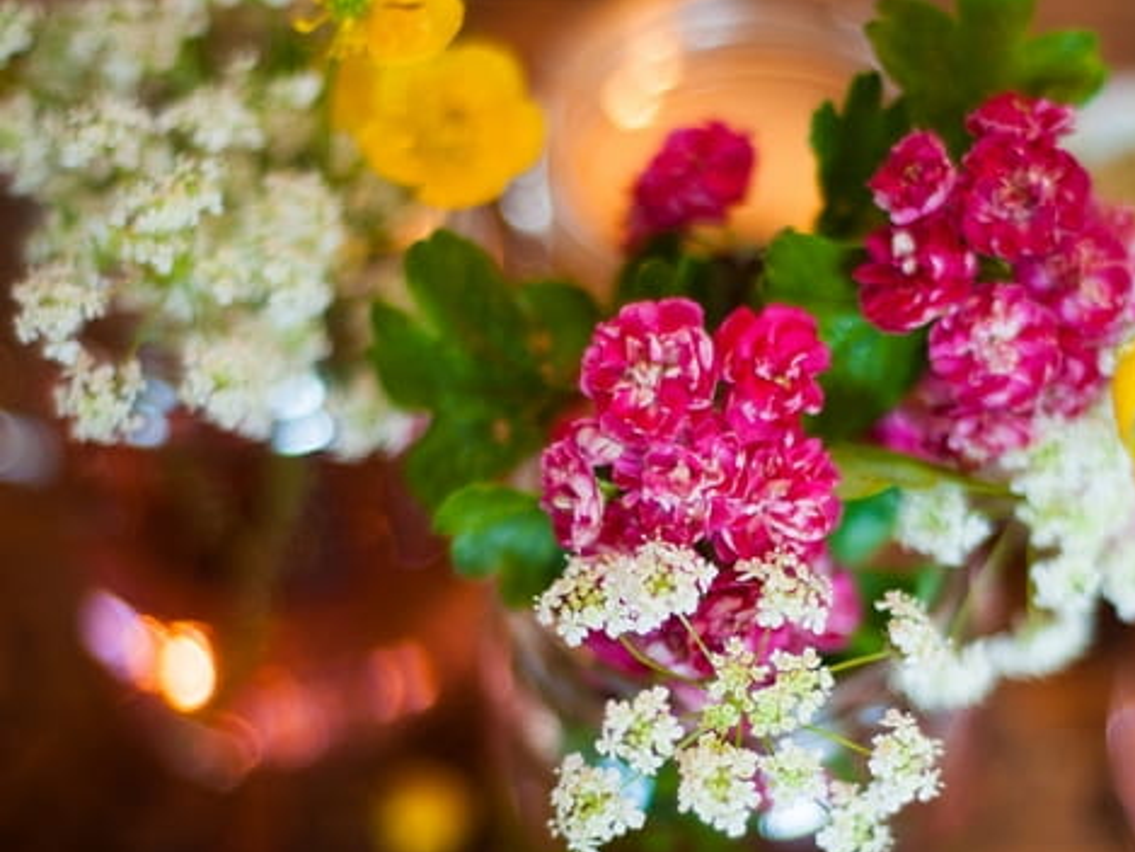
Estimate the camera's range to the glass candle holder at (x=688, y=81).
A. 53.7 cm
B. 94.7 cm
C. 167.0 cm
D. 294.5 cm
A
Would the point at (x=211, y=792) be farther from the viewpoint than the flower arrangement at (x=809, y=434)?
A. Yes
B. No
A
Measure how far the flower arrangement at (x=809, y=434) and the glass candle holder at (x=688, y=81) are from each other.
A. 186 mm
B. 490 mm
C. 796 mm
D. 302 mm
A
